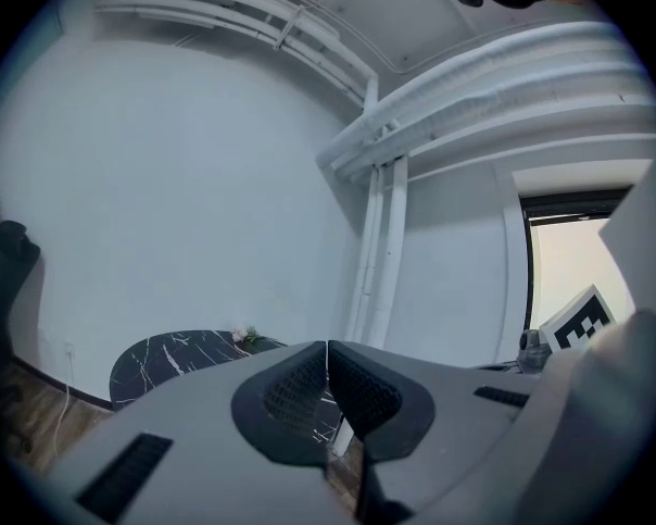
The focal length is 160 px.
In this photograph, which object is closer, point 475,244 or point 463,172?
point 475,244

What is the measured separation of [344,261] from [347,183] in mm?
750

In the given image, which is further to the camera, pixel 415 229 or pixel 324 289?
pixel 324 289

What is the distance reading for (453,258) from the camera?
0.836 meters

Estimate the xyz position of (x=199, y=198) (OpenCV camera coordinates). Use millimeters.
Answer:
(-748, -375, 777)

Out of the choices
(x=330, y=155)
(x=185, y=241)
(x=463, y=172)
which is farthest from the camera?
(x=330, y=155)

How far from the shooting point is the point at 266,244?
3.369 feet

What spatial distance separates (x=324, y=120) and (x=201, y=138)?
1.147m

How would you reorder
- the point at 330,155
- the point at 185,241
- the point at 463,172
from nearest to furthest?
the point at 185,241
the point at 463,172
the point at 330,155

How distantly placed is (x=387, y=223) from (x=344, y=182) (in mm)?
675

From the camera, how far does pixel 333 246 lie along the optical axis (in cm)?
136.2

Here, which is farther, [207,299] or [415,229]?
[415,229]

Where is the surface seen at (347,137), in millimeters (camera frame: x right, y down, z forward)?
(133, -872, 982)

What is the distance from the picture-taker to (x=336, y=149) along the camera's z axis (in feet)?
3.621

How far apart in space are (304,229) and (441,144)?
46.43 inches

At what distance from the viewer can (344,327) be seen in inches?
55.81

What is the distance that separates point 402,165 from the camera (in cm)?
101.0

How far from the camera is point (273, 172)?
1.048m

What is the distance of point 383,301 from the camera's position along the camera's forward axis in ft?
2.868

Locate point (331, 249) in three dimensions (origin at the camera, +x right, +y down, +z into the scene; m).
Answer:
(0.031, -0.108, 1.348)

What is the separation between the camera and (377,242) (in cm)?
104.5

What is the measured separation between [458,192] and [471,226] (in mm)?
260

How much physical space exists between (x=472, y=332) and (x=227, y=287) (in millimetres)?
1385
